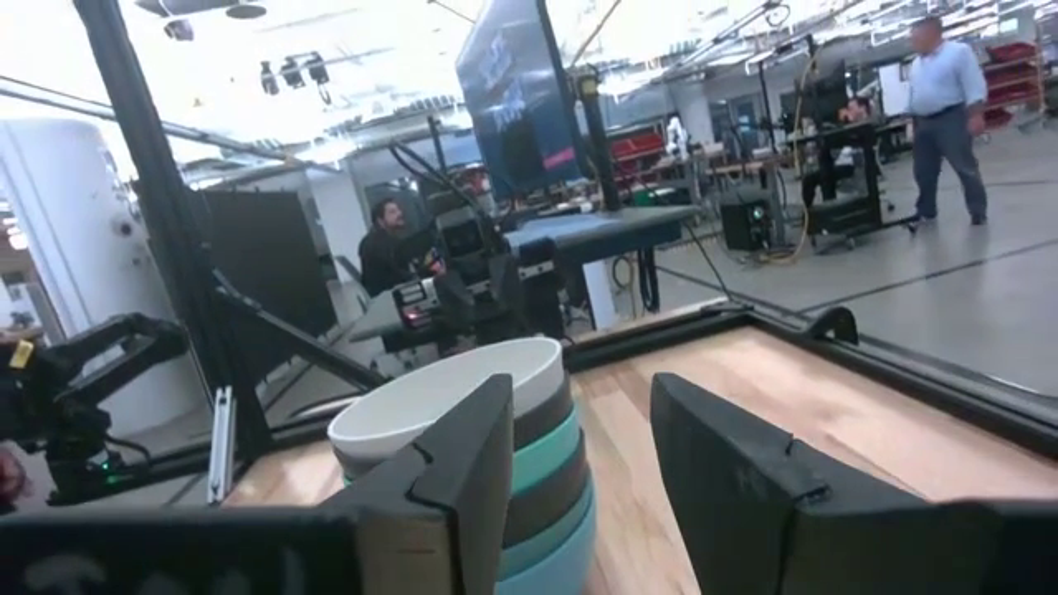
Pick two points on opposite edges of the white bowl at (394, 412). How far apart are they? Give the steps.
Real size ≈ 14.2 cm
Edges: (328, 434), (560, 363)
Apparent size = √((560 − 328)² + (434 − 363)²) = 243 px
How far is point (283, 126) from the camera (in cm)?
479.3
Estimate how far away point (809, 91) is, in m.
4.62
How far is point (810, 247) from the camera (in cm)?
478.2
